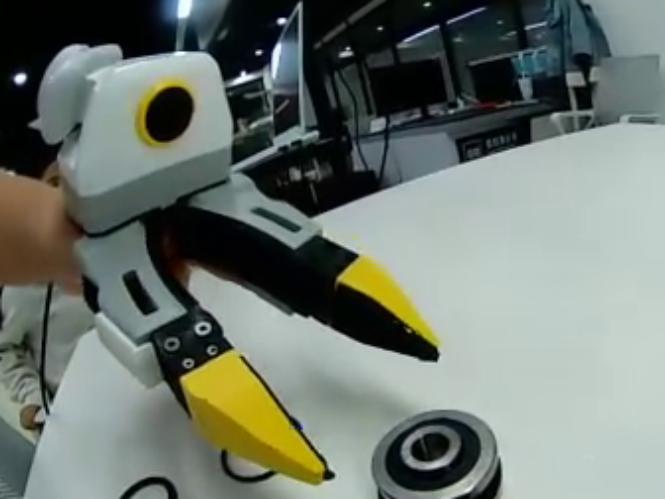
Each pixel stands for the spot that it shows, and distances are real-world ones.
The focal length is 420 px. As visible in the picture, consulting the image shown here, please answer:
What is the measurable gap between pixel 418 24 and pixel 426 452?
4.850 m

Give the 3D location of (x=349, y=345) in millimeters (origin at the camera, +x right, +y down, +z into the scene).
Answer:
(9, 55, 236)

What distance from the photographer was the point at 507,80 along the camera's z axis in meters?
2.828

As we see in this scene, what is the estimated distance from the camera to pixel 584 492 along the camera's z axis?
3.75 inches

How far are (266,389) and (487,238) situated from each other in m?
0.259

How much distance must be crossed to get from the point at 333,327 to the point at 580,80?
8.152ft

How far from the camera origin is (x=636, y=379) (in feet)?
0.422

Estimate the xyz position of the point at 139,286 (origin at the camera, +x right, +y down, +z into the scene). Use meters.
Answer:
(-0.071, 0.010, 0.142)

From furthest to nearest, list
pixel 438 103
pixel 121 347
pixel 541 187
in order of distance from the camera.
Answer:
1. pixel 438 103
2. pixel 541 187
3. pixel 121 347

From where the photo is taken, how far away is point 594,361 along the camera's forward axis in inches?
5.86

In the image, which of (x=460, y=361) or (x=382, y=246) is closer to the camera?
(x=460, y=361)

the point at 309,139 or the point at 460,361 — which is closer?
the point at 460,361

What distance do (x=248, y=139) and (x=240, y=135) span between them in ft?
0.321

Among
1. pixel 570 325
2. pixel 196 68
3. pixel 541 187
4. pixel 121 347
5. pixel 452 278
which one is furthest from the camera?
pixel 541 187

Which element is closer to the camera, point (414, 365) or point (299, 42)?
point (414, 365)

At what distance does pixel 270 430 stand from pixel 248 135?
4.132 meters

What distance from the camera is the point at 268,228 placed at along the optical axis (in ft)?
0.584

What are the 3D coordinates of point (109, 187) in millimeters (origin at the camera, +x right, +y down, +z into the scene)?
(-86, -26, 144)

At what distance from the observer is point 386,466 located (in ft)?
0.392

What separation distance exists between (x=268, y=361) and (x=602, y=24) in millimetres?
2573

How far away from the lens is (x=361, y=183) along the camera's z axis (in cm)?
254.1

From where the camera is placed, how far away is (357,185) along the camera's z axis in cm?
254.7

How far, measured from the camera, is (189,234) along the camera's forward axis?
18.7 cm
